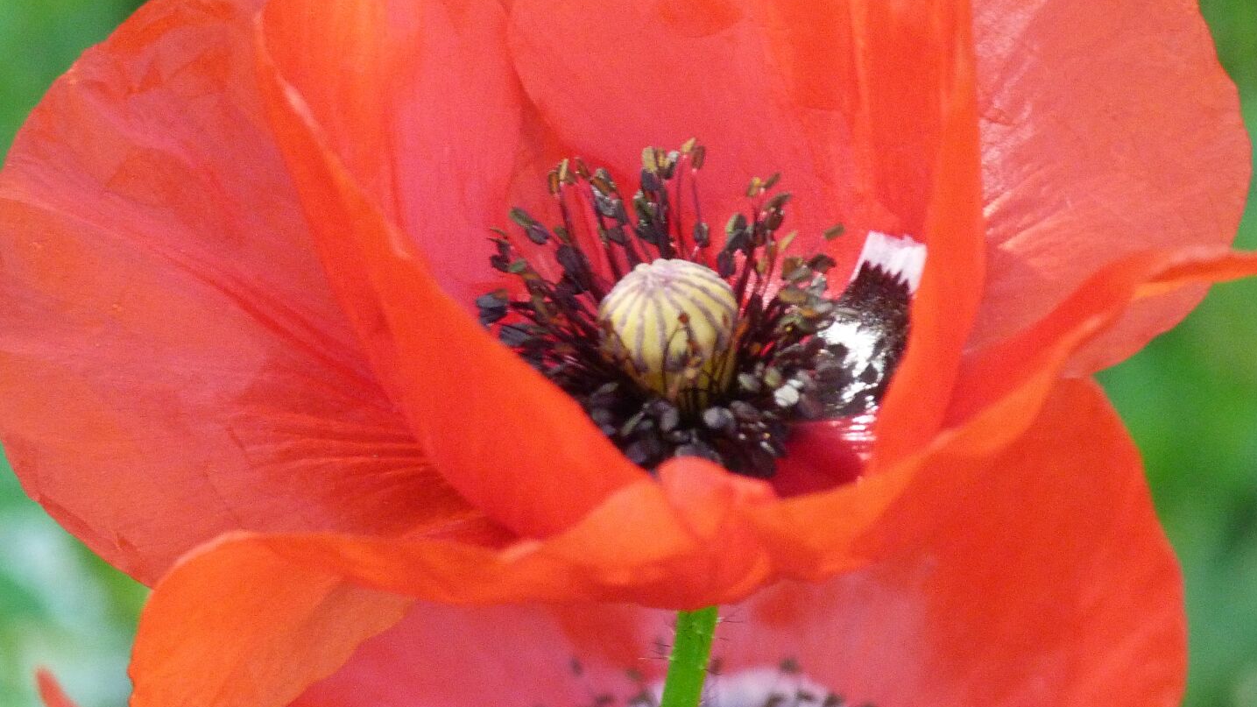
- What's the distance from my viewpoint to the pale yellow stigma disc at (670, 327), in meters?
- 0.186 m
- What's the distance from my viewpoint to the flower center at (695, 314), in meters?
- 0.186 m
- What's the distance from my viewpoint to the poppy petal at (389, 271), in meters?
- 0.155 m
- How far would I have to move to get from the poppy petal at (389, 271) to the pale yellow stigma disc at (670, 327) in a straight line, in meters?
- 0.034 m
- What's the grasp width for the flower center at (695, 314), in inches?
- 1.1 in
